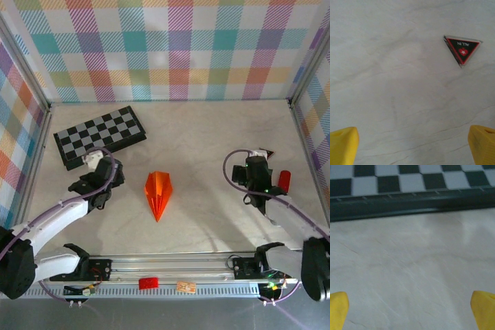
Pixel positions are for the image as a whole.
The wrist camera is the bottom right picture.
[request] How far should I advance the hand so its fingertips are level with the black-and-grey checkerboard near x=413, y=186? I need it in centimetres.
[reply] About 18.8 centimetres.
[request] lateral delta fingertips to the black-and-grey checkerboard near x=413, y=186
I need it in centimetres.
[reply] Probably 0.9 centimetres to the right.
